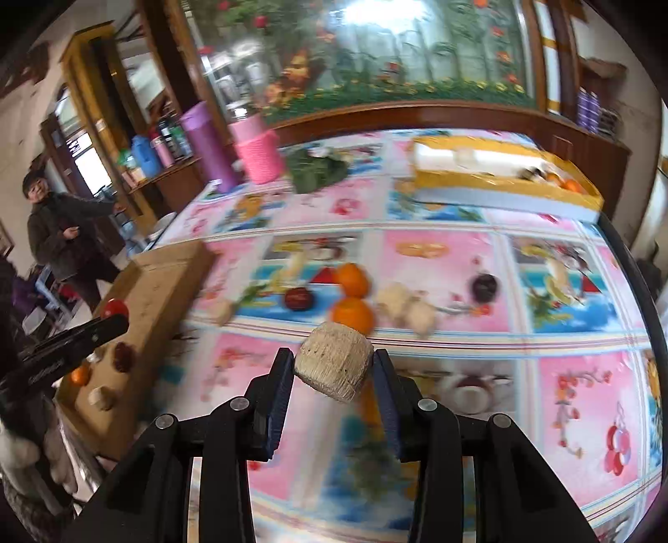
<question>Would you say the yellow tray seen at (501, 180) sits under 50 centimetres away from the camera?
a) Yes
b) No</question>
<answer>a</answer>
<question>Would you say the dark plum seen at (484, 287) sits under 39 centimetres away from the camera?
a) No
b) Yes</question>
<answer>b</answer>
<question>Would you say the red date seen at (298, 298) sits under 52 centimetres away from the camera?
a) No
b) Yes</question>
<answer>b</answer>
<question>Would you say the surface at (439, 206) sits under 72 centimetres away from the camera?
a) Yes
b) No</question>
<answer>a</answer>
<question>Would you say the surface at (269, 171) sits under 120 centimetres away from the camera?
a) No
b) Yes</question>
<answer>b</answer>
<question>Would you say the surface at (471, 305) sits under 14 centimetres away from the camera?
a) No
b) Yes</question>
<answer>a</answer>
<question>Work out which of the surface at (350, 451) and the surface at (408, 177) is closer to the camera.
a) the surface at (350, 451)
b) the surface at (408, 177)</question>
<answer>a</answer>
